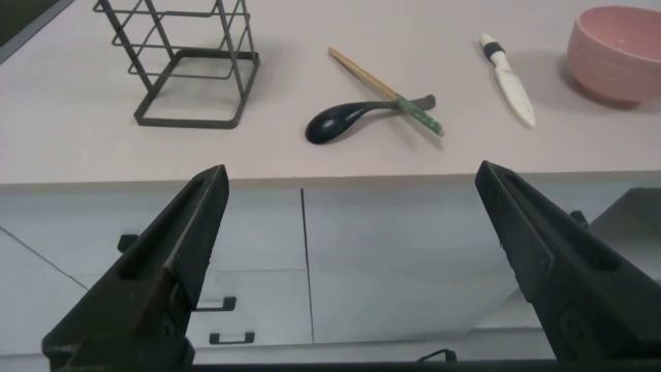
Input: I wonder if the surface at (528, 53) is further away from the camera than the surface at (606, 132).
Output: yes
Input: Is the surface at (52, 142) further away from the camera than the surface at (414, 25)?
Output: no
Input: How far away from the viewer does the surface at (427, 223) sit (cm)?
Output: Depth: 41.8 cm.
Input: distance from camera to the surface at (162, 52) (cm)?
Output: Roughly 43.7 cm from the viewpoint.
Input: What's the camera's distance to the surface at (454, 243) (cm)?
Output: Around 46.5 cm.
